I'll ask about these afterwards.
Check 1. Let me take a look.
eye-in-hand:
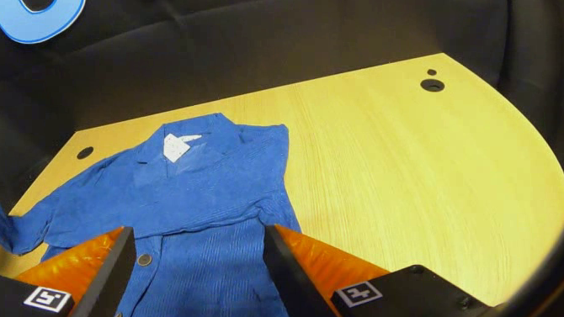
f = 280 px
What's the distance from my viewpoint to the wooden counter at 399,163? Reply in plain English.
Roughly 0.376 m from the viewpoint.
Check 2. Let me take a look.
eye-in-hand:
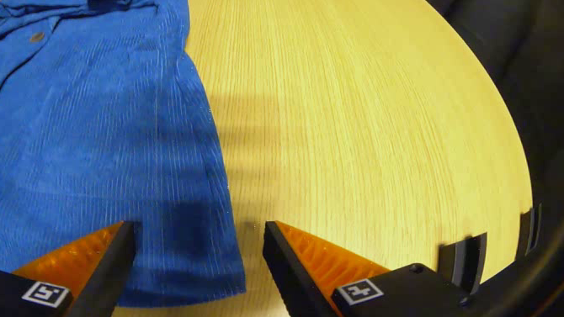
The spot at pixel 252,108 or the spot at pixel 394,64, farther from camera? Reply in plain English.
the spot at pixel 394,64
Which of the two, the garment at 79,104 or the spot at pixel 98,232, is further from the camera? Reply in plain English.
Farther: the garment at 79,104
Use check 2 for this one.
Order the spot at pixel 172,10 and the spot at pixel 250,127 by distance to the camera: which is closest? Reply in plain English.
The spot at pixel 250,127 is nearer the lens.
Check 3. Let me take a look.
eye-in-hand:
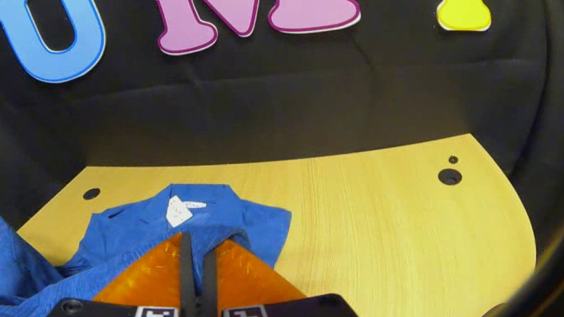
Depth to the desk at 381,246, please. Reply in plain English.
Around 0.390 m.
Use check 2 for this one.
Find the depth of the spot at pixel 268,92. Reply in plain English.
0.224 m.
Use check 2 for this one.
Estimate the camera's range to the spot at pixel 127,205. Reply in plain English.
It's roughly 0.150 m from the lens.
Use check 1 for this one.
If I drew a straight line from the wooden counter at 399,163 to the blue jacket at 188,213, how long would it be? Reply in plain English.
That's roughly 0.314 m.
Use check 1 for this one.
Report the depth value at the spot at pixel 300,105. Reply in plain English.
It's about 0.550 m away.
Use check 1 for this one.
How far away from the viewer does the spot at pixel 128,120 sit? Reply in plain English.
Estimated at 0.644 m.
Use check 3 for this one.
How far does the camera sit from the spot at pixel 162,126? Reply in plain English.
It's about 0.558 m away.
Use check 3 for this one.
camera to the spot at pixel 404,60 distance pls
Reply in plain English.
It's 0.453 m away.
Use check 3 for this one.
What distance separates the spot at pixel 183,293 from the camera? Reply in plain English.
Around 0.084 m.
